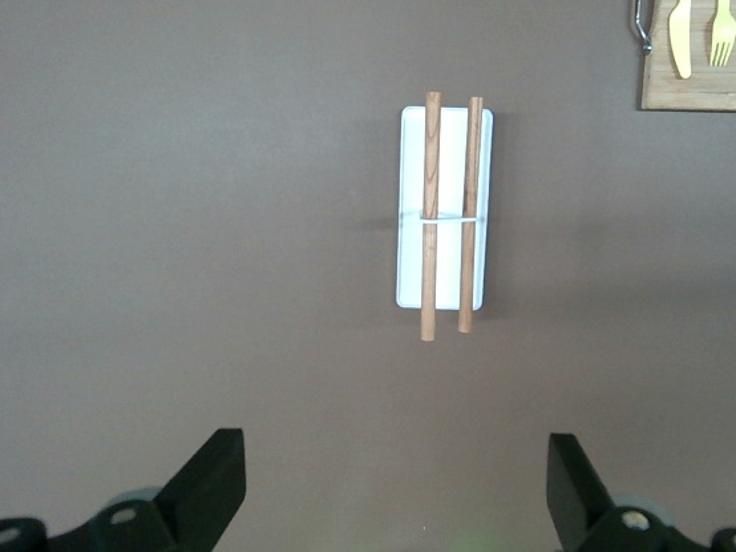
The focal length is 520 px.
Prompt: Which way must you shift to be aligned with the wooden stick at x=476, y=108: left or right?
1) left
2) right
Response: 2

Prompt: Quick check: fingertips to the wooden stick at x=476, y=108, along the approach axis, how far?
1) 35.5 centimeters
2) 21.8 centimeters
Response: 1

